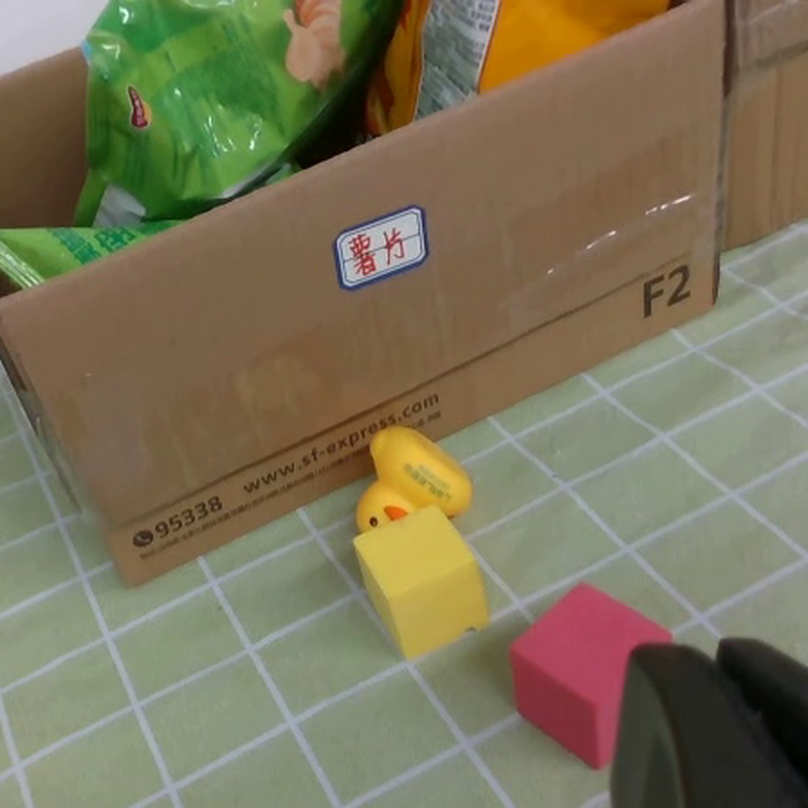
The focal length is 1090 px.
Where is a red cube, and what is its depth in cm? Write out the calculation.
Pixel: (587, 670)
Edges: (545, 732), (619, 602)
Size in pixels = sqrt((619 - 545)**2 + (732 - 602)**2) = 150 px
Actual size ~ 5.2 cm
Depth = focal length * actual size / size in pixels = 1090 * 5.2 / 150 = 37.8 cm
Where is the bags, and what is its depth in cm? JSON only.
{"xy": [211, 92], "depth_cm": 50.0}
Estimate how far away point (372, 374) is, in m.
0.455
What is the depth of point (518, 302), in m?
0.467
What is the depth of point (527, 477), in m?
0.480
